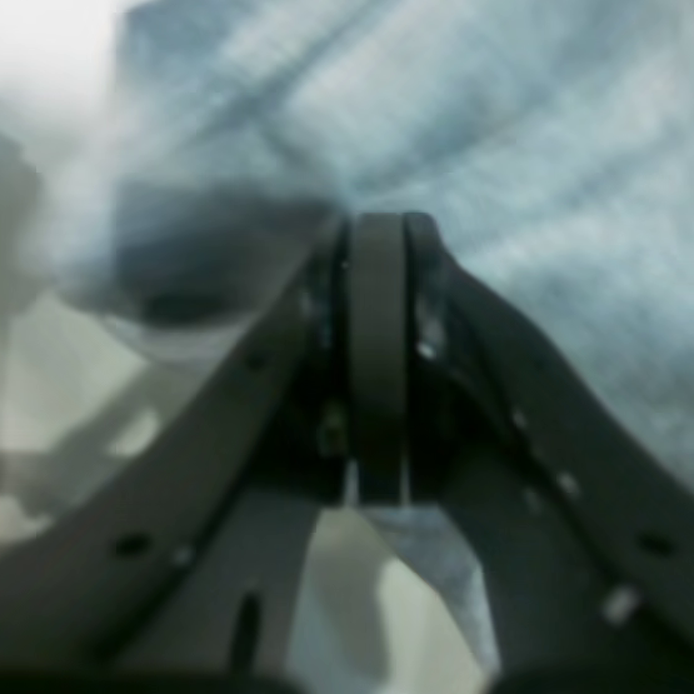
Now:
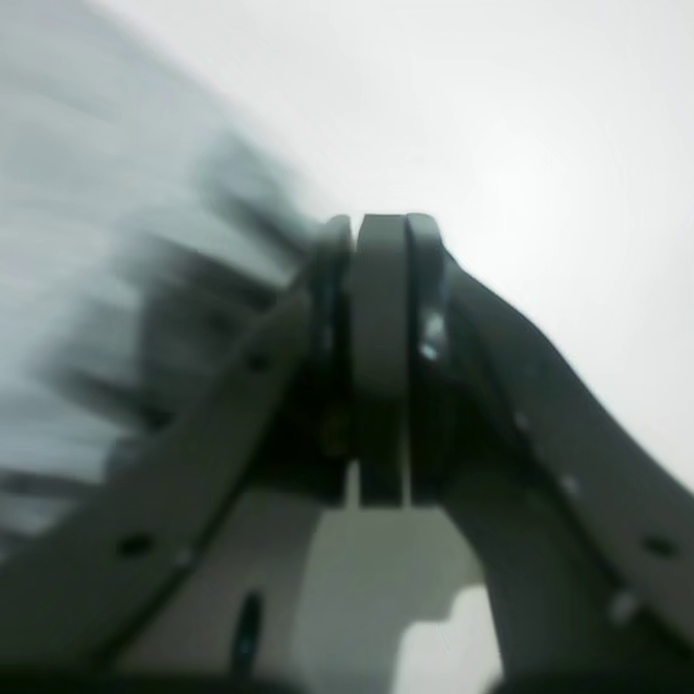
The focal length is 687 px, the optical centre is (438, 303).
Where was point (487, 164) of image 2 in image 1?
out of view
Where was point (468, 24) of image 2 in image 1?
out of view
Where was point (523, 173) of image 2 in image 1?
out of view
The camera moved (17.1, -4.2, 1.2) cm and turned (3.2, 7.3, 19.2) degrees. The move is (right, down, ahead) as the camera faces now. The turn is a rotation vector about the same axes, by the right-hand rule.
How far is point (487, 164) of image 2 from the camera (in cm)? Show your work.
Same point in image 1: out of view, so can't triangulate
Depth by eye: about 15.8 cm
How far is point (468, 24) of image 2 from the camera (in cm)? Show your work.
Same point in image 1: out of view, so can't triangulate
Depth by eye: about 15.7 cm
